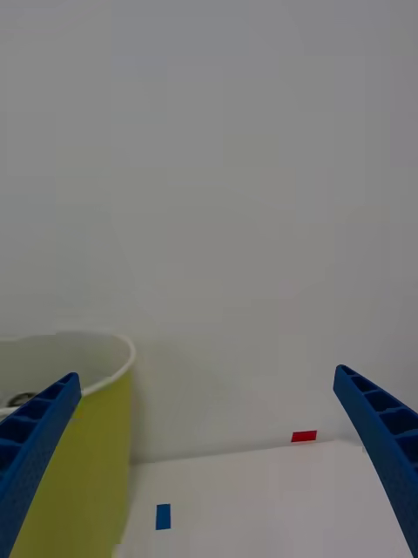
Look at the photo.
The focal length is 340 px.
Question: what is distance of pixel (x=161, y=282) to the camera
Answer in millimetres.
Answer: ~480 millimetres.

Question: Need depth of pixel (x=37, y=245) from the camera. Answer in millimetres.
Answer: ~443 millimetres.

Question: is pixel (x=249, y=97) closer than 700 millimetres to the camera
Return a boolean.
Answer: True

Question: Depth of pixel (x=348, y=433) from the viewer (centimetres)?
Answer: ~59.0 centimetres.

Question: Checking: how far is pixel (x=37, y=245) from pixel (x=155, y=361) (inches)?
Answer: ~9.1 inches.

